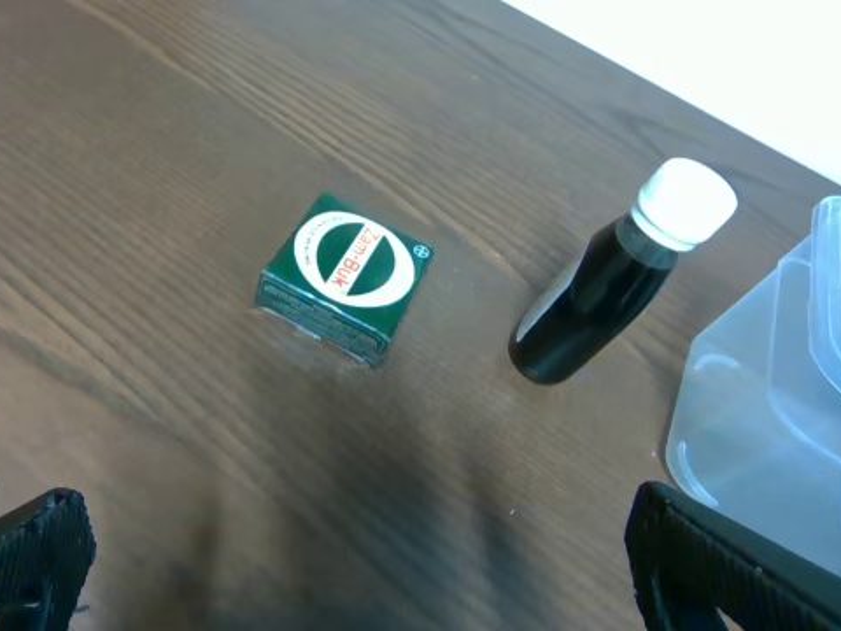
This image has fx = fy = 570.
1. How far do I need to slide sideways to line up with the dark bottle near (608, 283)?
right: 4.2 inches
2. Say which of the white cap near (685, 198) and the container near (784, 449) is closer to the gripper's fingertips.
the white cap
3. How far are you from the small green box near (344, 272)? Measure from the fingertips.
approximately 6.5 inches
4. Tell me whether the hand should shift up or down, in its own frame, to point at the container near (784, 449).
down
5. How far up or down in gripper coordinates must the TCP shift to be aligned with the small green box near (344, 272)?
down: 0.8 inches
